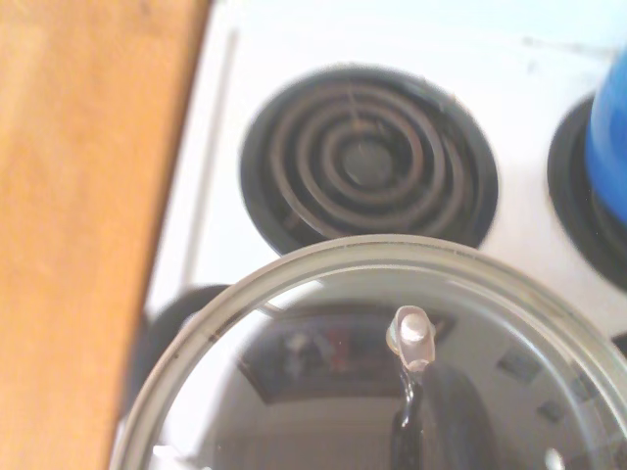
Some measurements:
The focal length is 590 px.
pixel x=156, y=217 depth value:
39.0 centimetres
more remote of pixel x=477, y=75 and pixel x=97, y=450:
Pixel x=477, y=75
the coil burner located at x=368, y=157 depth from viewpoint:
41.7 centimetres
estimated depth of pixel x=139, y=185:
39.5 centimetres
pixel x=513, y=35 depth estimate:
48.2 centimetres
pixel x=459, y=76 depth (from camera):
45.7 centimetres
pixel x=584, y=183 distance from lens:
43.3 centimetres
